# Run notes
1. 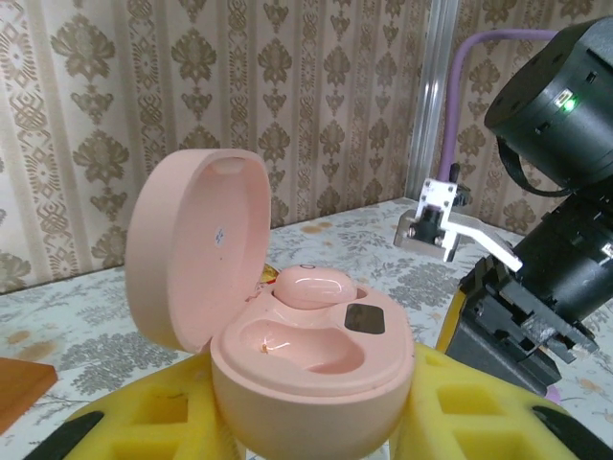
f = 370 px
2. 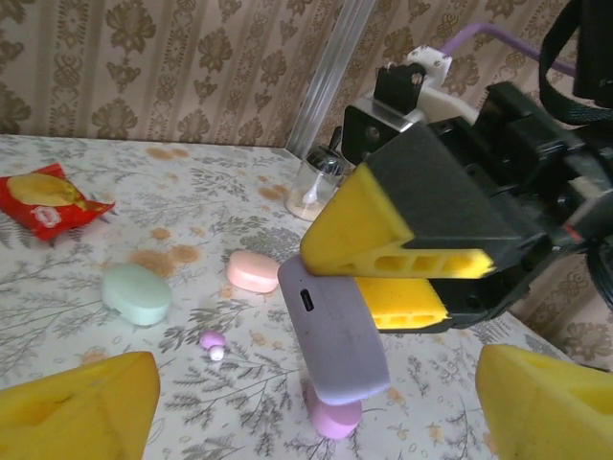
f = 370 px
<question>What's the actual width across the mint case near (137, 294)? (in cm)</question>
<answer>Roughly 6.0 centimeters.</answer>
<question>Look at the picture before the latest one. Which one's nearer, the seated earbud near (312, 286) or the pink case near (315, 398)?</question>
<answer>The nearer one is the pink case.</answer>
